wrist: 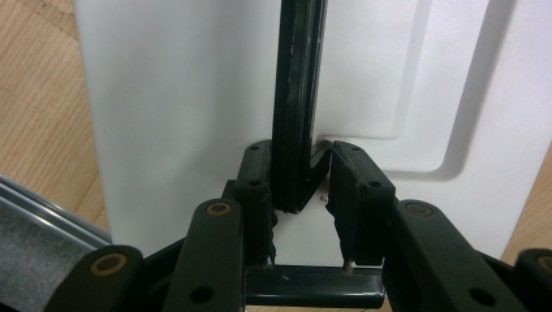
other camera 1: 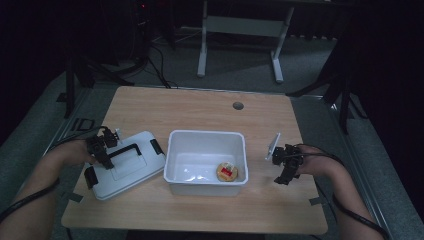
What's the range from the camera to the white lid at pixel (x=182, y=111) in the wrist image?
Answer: 10.9 cm
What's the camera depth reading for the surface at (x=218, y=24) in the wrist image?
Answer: 10.0 cm
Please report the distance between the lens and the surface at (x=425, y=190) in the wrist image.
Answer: 12.1 cm
